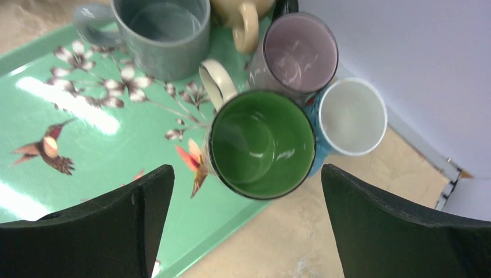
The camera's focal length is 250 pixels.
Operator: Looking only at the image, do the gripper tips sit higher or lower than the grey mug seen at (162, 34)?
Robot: Lower.
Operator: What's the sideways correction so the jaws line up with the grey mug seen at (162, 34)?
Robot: Left: 10.8 cm.
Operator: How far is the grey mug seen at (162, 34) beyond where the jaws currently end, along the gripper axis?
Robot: 22.1 cm.
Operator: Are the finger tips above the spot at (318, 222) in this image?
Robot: Yes.
